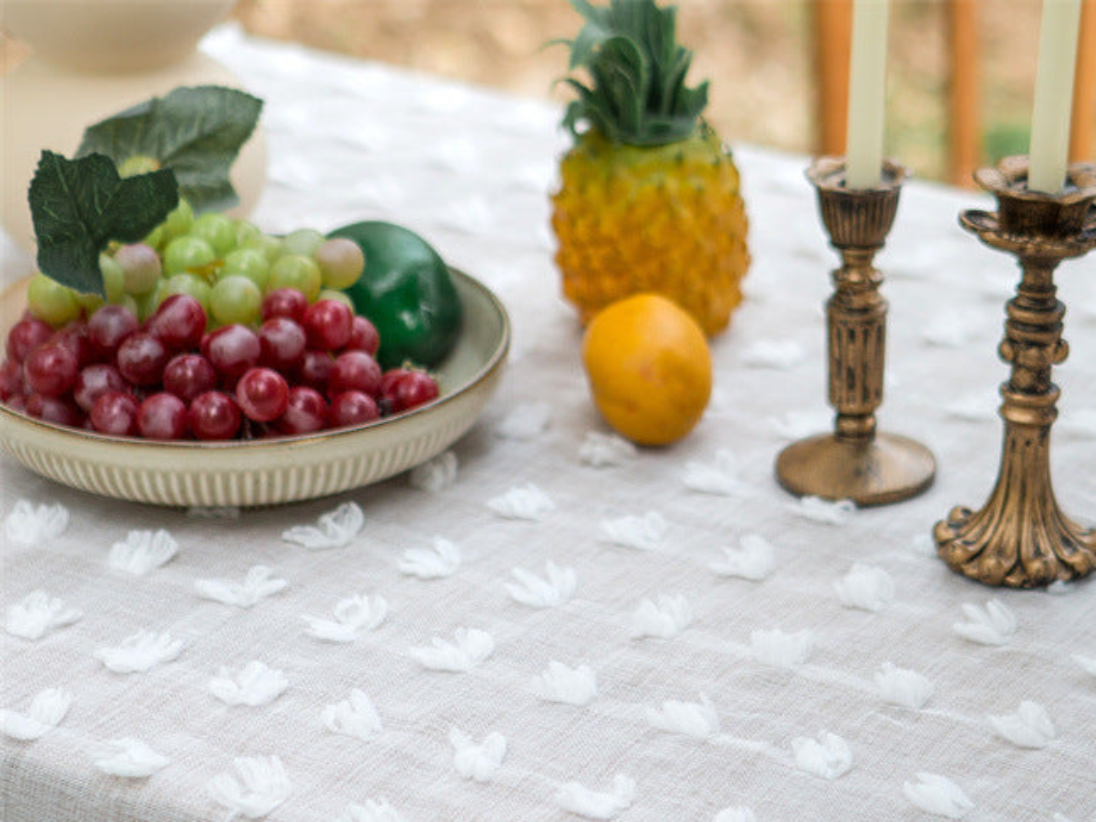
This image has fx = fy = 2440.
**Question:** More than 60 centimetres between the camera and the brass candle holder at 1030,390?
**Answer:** yes

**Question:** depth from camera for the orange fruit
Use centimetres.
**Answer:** 108.3 centimetres

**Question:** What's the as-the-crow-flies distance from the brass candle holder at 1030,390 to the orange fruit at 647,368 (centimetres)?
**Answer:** 18.9 centimetres

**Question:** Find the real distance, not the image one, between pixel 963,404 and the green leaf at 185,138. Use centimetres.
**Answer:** 37.4 centimetres

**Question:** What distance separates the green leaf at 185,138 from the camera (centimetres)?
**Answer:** 109.4 centimetres

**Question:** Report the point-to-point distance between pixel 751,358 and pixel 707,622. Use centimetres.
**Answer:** 25.6 centimetres

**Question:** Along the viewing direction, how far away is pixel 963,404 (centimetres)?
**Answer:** 113.9 centimetres

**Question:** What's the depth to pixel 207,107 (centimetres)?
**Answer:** 109.0 centimetres

